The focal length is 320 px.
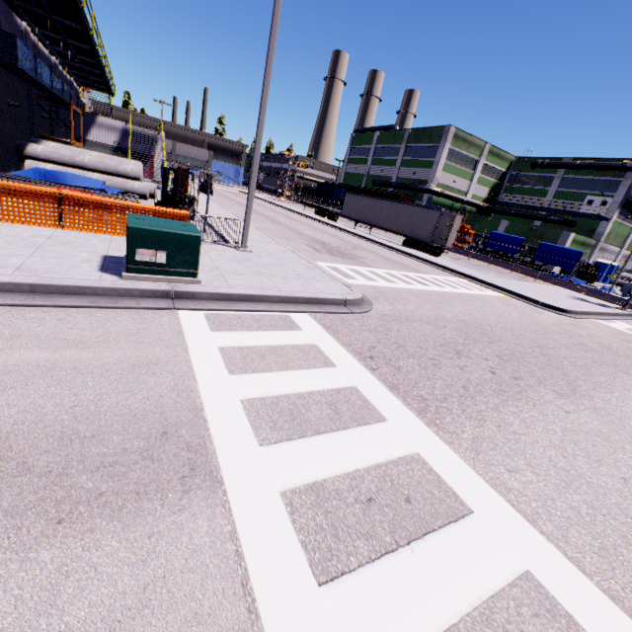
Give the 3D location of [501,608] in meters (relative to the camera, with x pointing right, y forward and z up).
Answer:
(1.45, 2.48, -2.30)

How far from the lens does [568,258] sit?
3070cm

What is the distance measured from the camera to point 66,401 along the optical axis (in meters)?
3.45

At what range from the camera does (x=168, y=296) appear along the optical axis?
251 inches

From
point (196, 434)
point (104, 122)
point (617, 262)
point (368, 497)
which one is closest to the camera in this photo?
point (368, 497)

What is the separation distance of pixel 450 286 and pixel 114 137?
3691 cm

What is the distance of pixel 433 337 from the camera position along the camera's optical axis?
802cm

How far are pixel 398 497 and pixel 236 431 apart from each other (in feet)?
6.14

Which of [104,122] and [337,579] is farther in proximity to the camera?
[104,122]

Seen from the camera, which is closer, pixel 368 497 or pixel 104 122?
pixel 368 497

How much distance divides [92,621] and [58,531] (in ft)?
2.32

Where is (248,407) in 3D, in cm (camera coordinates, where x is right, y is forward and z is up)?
(-86, 401, -116)

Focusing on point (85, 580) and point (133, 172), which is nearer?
point (85, 580)

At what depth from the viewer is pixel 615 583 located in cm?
290

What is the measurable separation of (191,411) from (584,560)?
14.1 feet

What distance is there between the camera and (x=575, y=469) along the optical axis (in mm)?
4316

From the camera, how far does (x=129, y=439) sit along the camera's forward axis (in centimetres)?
317

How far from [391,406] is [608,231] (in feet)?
178

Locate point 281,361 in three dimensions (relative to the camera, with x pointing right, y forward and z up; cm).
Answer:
(-56, 524, -76)

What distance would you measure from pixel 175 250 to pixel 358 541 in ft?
19.8

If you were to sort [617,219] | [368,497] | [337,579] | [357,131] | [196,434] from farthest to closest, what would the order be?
[357,131] > [617,219] > [196,434] > [368,497] > [337,579]

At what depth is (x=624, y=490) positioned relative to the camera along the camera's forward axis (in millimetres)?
4141

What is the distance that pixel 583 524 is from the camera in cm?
345
